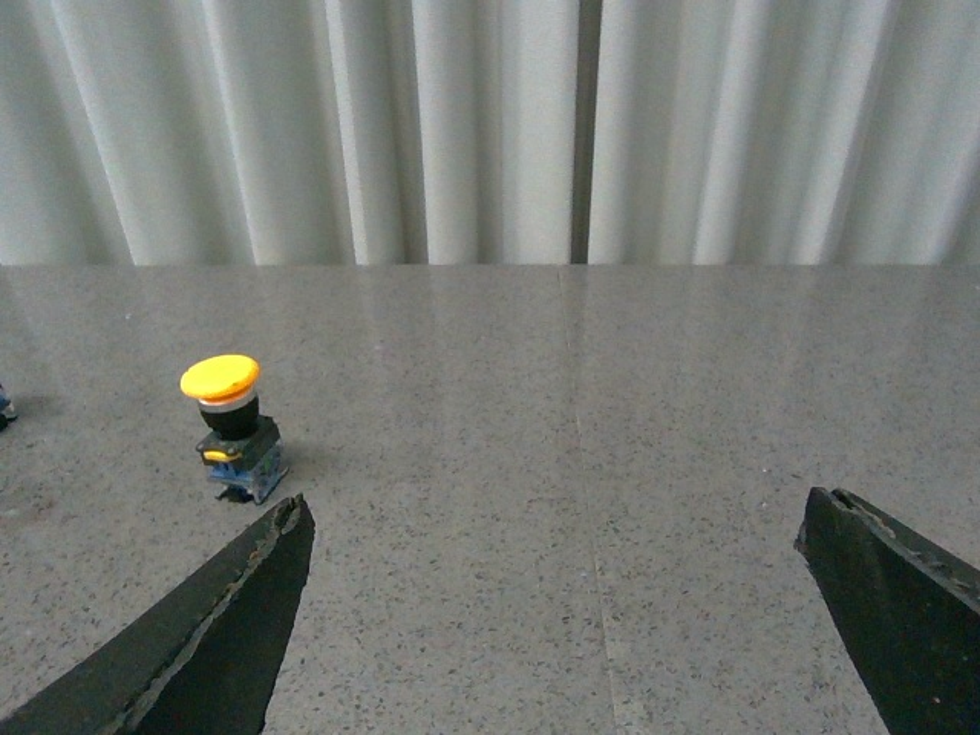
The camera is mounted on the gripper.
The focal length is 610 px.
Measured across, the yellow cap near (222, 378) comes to 38 millimeters.
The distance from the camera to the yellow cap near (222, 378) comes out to 309 millimeters.
